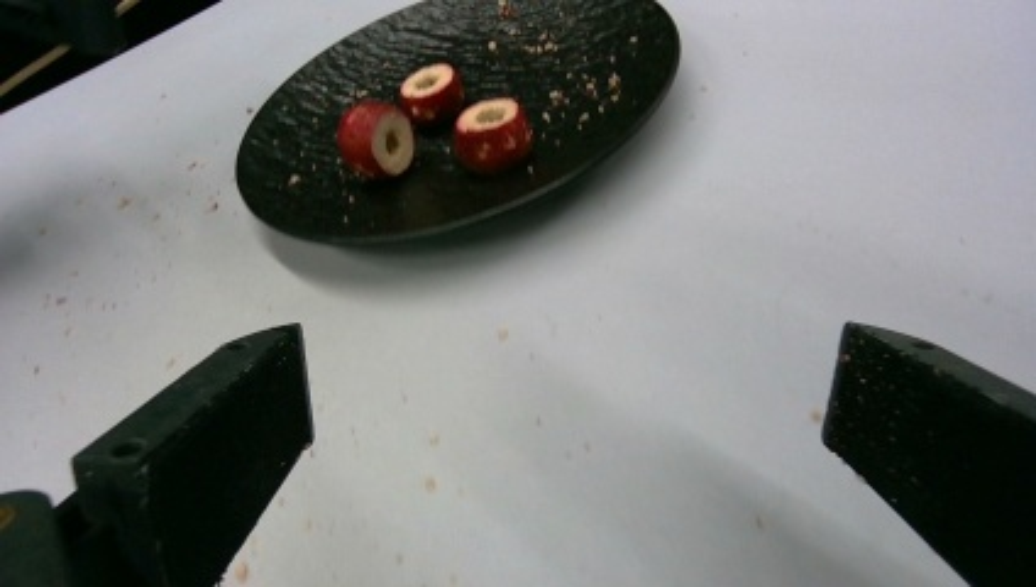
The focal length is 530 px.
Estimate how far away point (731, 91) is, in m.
0.23
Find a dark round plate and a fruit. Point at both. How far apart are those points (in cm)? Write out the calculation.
Dark round plate: at (580, 55), depth ≈ 25.1 cm
Fruit: at (375, 130), depth ≈ 20.9 cm
Difference across the image ≈ 9.9 cm
Depth difference = 25.1 - 20.9 = 4.2 cm
Straight-line distance = √(difference across the image² + depth difference²) = √(9.9² + 4.2²) = 10.8 cm
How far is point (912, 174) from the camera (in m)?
0.17
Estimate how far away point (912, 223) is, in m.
0.16
